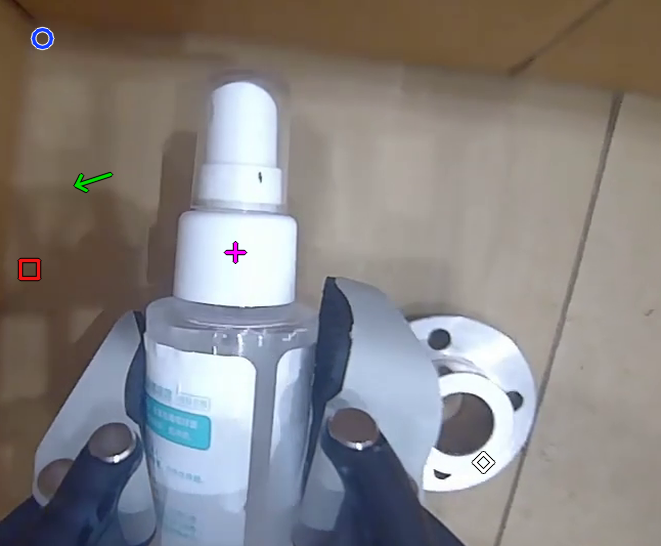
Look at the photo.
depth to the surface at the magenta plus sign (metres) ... 0.10
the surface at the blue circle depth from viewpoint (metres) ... 0.14
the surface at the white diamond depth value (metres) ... 0.16
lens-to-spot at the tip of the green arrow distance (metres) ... 0.15
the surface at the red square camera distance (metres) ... 0.15
